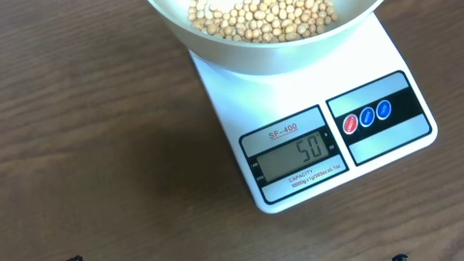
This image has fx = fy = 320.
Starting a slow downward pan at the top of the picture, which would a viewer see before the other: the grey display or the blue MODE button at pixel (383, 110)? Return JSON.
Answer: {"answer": "the blue MODE button"}
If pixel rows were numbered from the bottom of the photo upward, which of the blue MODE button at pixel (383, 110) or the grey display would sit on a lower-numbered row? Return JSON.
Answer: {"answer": "the grey display"}
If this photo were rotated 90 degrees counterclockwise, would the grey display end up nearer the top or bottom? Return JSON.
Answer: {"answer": "top"}
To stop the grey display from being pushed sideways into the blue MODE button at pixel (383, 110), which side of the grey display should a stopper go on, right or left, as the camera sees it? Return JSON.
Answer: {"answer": "right"}
